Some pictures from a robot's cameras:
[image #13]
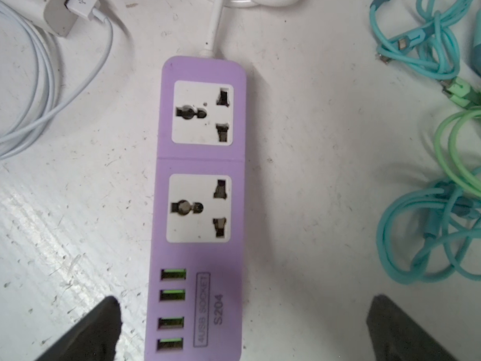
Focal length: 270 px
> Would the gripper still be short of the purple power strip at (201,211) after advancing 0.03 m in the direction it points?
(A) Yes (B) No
(A)
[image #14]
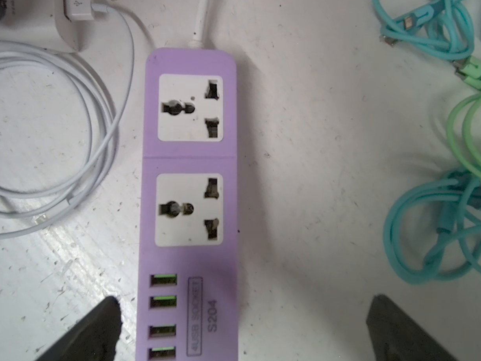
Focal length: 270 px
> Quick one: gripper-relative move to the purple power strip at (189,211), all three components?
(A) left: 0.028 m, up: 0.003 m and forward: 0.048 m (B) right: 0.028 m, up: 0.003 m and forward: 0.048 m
(A)
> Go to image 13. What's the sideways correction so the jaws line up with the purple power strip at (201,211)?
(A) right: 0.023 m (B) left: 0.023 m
(B)
